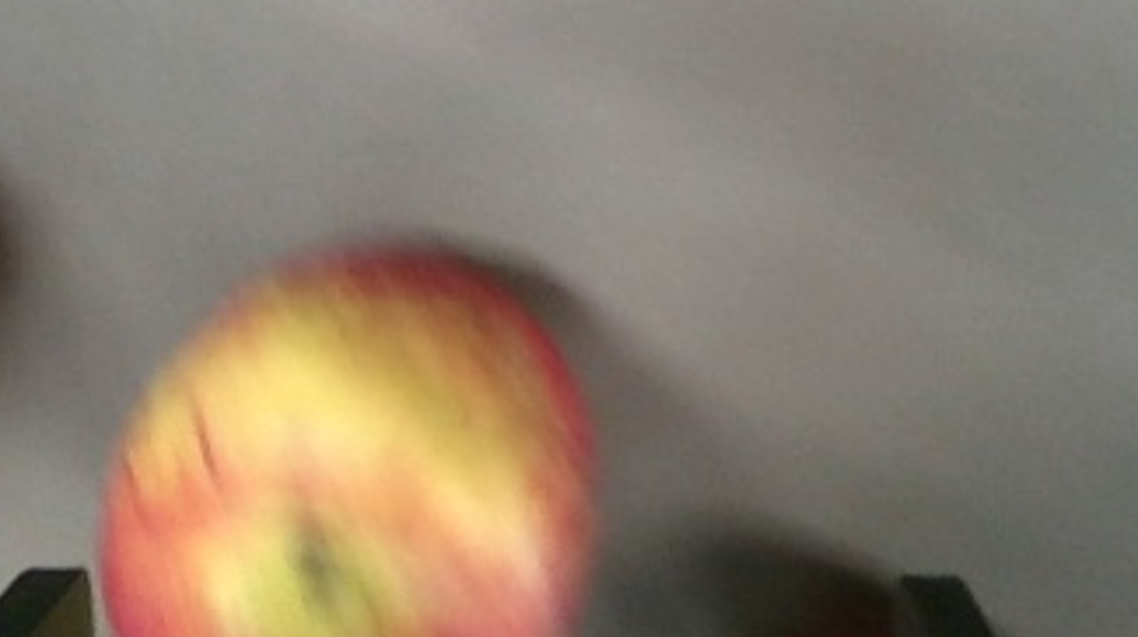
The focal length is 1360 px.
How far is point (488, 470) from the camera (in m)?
0.183
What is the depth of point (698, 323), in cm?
23.7
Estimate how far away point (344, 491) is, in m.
0.180
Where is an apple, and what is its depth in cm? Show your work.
Location: (351, 516)
Opposite edges: (103, 521), (590, 521)
Size in pixels = 590 - 103 = 487 px
True size ~ 6.9 cm
Depth = focal length * true size / size in pixels = 1360 * 6.9 / 487 = 19.3 cm
